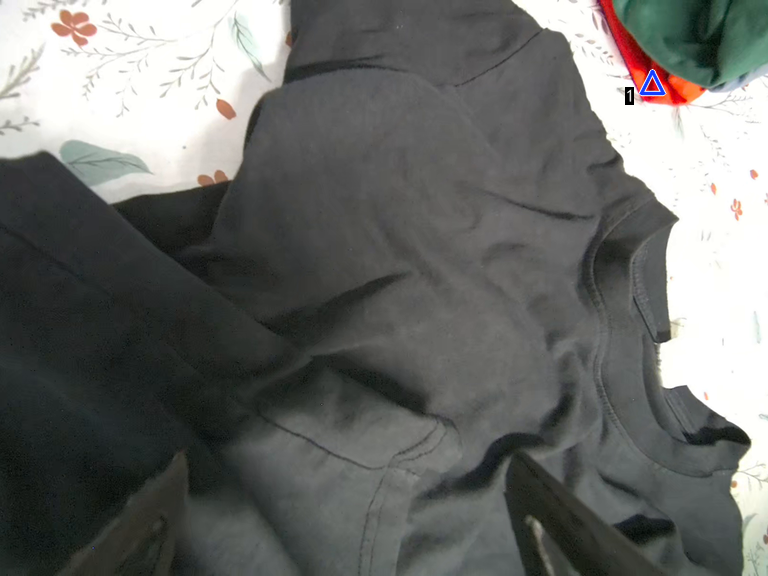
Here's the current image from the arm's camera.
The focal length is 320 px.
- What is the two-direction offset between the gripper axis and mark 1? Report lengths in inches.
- right by 8.5 in; up by 4.2 in
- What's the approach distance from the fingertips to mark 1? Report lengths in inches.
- 7.7 in
